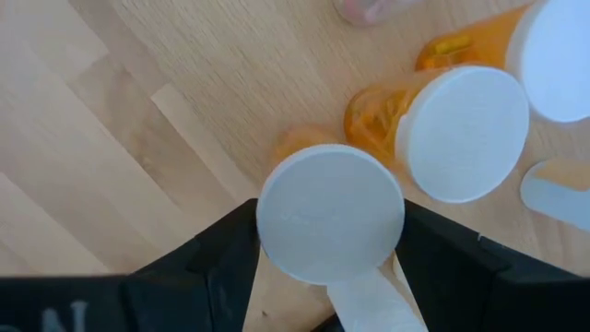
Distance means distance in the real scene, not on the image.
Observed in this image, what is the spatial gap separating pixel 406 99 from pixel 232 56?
0.08 metres

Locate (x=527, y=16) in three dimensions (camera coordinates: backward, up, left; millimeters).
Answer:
(-95, 48, -75)

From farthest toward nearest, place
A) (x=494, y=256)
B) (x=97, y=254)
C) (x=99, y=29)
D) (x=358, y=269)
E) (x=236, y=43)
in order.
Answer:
1. (x=97, y=254)
2. (x=99, y=29)
3. (x=236, y=43)
4. (x=358, y=269)
5. (x=494, y=256)

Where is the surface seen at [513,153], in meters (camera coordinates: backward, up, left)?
(-0.099, 0.003, -0.073)

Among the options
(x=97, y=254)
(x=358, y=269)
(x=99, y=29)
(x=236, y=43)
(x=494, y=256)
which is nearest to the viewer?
(x=494, y=256)

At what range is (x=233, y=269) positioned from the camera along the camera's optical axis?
0.247 feet

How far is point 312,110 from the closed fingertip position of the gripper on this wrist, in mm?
64

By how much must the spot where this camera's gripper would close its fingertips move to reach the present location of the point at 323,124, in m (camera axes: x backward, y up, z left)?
(-0.047, 0.039, -0.004)

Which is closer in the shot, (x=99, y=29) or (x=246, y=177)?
(x=246, y=177)

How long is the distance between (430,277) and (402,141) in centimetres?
4.1

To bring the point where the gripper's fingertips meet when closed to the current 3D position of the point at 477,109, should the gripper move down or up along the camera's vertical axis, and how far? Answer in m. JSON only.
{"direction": "up", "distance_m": 0.036}

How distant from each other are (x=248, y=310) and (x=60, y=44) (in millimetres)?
315

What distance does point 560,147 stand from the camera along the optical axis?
0.608ft

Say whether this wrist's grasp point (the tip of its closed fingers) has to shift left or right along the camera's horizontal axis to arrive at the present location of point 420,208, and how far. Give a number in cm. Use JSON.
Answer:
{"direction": "right", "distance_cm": 2.9}

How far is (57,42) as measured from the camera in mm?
250

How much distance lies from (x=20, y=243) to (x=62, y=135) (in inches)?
4.38

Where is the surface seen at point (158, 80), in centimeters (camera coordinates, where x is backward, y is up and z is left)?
(-27.1, 7.6, 12.5)

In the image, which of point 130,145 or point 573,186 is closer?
point 573,186

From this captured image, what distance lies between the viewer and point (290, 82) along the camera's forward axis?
149 mm

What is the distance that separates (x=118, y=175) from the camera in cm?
28.0

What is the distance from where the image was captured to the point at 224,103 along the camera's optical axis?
0.473 feet

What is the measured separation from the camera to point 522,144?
9.9cm

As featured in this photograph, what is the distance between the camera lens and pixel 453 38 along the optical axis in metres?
0.14

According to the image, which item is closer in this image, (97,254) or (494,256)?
(494,256)

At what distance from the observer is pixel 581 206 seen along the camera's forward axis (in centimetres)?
15.1

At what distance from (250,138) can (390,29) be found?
9.1 cm

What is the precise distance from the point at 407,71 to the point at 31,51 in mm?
297
